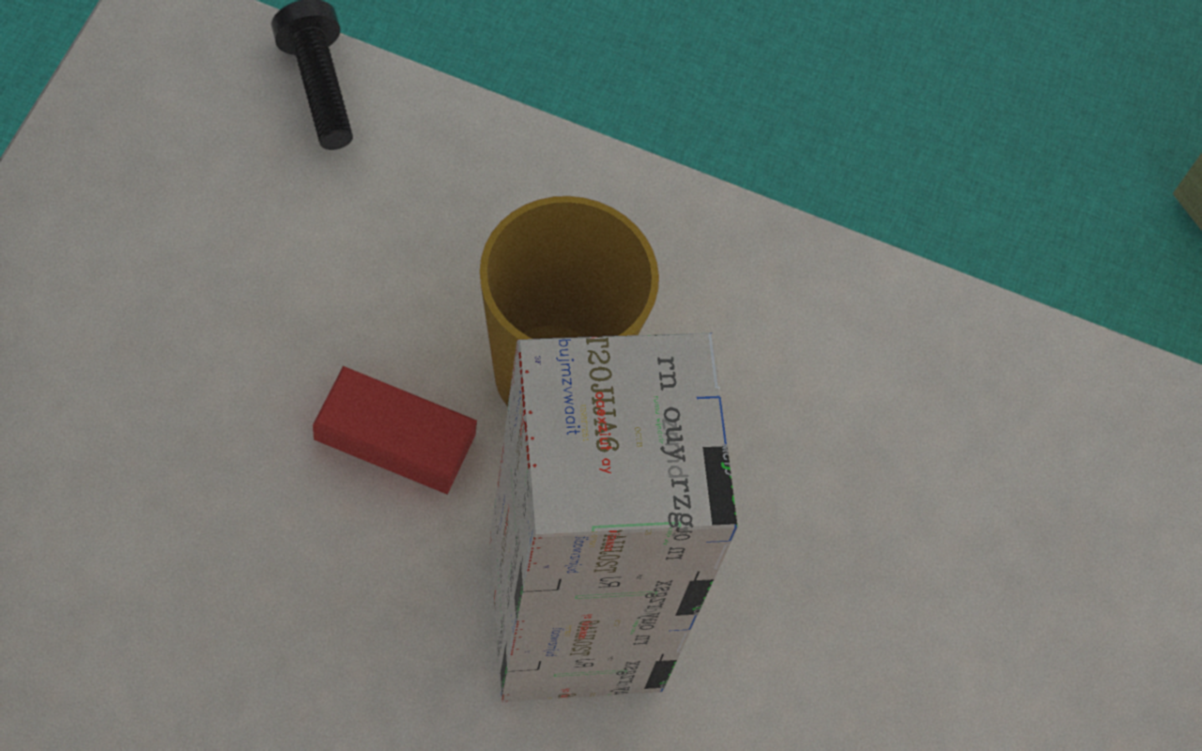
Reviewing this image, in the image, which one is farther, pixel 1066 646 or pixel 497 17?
pixel 497 17

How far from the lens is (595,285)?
830 millimetres

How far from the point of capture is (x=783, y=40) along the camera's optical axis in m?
1.717

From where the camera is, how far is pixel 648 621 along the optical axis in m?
0.715

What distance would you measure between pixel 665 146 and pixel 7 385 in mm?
903

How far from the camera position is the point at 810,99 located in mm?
1694

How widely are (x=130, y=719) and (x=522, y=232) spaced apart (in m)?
0.247

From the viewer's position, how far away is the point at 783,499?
2.771 feet

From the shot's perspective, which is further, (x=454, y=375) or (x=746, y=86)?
(x=746, y=86)

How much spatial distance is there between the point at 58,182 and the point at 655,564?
368 mm

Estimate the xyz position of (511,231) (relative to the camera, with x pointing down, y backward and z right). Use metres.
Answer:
(-0.058, -0.788, -0.036)

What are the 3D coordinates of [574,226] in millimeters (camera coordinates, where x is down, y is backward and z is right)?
(-60, -802, -11)

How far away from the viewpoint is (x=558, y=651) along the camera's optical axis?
2.423ft

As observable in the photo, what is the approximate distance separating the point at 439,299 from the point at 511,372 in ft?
0.265

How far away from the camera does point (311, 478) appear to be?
82.7 centimetres

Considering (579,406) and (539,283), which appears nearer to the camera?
(579,406)

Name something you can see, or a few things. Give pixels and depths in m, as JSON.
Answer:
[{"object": "bolt", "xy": [315, 65], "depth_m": 0.888}, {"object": "block", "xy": [394, 430], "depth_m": 0.820}]

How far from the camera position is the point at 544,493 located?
630 mm
